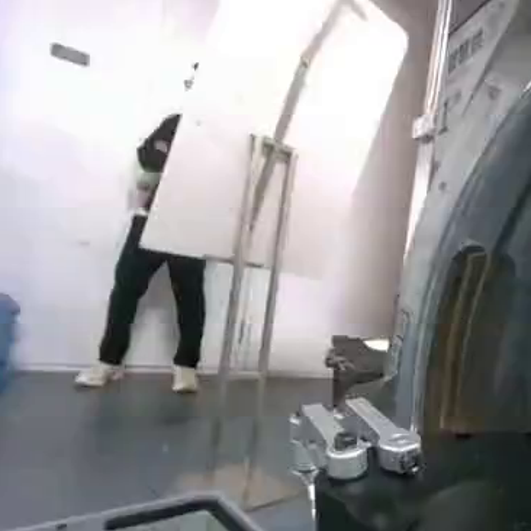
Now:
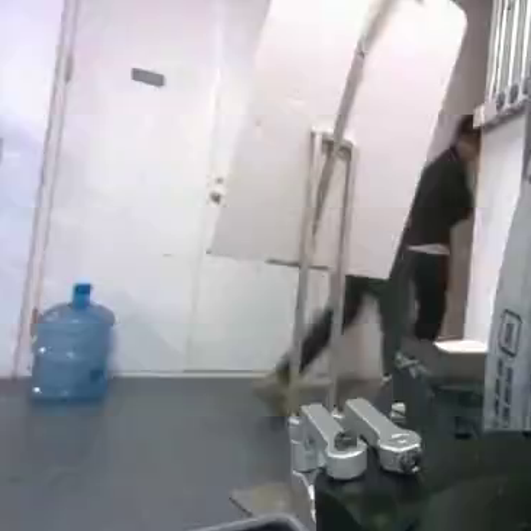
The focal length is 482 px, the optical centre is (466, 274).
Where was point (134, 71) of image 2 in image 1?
[54, 46]
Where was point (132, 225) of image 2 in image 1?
[45, 209]
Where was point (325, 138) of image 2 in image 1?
[265, 141]
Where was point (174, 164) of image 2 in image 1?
[97, 148]
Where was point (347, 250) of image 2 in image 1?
[282, 248]
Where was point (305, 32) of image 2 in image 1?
[250, 39]
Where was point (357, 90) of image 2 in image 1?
[299, 98]
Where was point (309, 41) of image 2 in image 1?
[254, 48]
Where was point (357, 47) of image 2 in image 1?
[302, 57]
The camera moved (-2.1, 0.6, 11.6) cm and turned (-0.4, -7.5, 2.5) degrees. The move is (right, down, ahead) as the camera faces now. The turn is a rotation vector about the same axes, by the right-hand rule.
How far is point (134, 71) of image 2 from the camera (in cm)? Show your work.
In image 1: (54, 46)
Lens distortion: too large to triangulate
Depth ≈ 275.7 cm
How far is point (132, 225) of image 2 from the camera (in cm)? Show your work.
In image 1: (45, 209)
Lens distortion: too large to triangulate
Depth ≈ 276.2 cm
